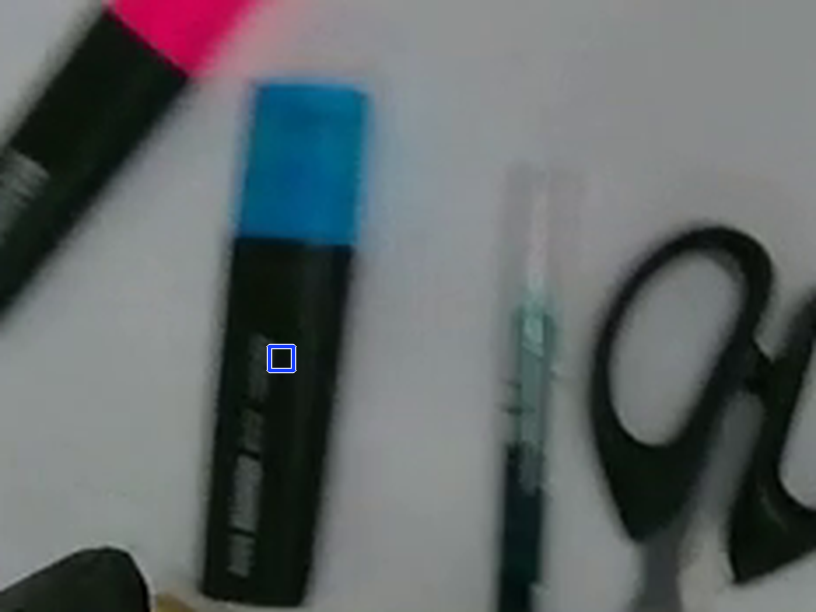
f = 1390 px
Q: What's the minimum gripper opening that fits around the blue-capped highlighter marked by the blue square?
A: 2.4 cm
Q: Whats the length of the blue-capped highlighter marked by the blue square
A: 10.4 cm
